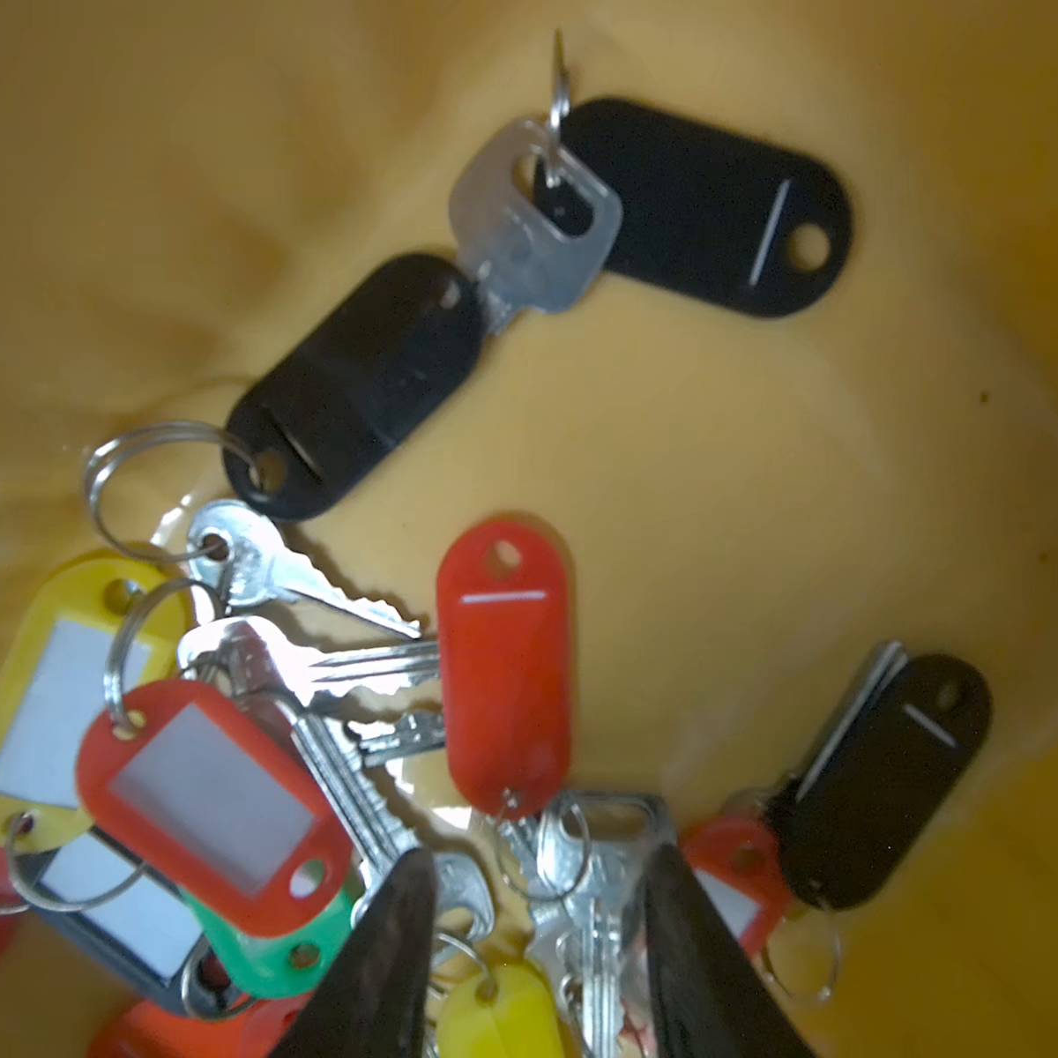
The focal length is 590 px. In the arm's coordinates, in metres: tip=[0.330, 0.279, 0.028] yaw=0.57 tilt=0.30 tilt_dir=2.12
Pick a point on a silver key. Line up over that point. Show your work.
Silver key: at (592, 884)
Going straight down, the gripper lands at: (544, 817)
Gap right in the image ≈ 0.009 m
Gap up in the image ≈ -0.013 m
Image right, in the arm's axes = (cos(yaw), sin(yaw)) = (cos(0.57), sin(0.57)) = (0.842, 0.540)
Image up, in the arm's axes = (-sin(yaw), cos(yaw)) = (-0.540, 0.842)
Move = gap right · image right + gap up · image up = 0.009 · (0.842, 0.540) + (-0.013) · (-0.540, 0.842) = (0.015, -0.006) m
Goal = tip + move = (0.330, 0.279) + (0.015, -0.006) = (0.345, 0.273) m
Length of the move = √(0.015² + (-0.006)²) = 0.016 m
Already lined up (within 0.02 m)? 0.016 < 0.02, so yes
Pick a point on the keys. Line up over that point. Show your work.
Keys: at (222, 786)
Going straight down, the gripper lands at: (544, 817)
Gap right in the image ≈ -0.052 m
Gap up in the image ≈ 0.010 m
Image right, in the arm's axes = (cos(yaw), sin(yaw)) = (cos(0.57), sin(0.57)) = (0.842, 0.540)
Image up, in the arm's axes = (-sin(yaw), cos(yaw)) = (-0.540, 0.842)
Move = gap right · image right + gap up · image up = -0.052 · (0.842, 0.540) + 0.010 · (-0.540, 0.842) = (-0.049, -0.020) m
Goal = tip + move = (0.330, 0.279) + (-0.049, -0.020) = (0.281, 0.259) m
Length of the move = √((-0.049)² + (-0.020)²) = 0.053 m
Already lined up (within 0.02 m)? 0.053 ≥ 0.02, so no
